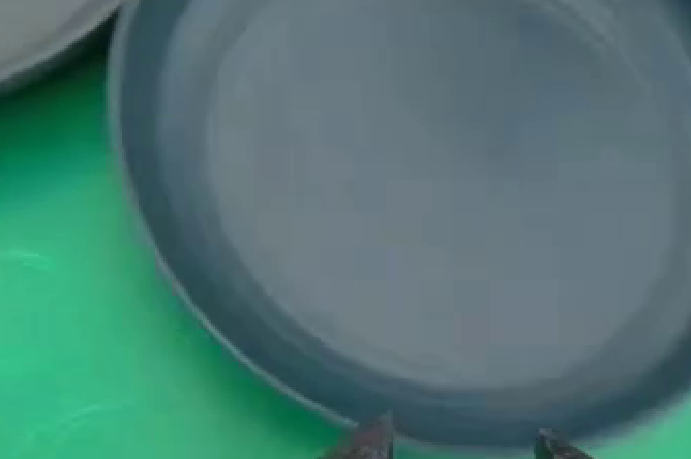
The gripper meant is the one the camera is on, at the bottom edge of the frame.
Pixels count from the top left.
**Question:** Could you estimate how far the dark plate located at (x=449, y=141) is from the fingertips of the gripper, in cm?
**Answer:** The fingertips are 12.6 centimetres from the dark plate located at (x=449, y=141).

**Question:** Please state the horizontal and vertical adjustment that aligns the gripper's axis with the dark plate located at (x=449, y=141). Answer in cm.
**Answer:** Aligning the claw with the dark plate located at (x=449, y=141) in the gripper's frame takes 0.8 centimetres right and 3.6 centimetres up.

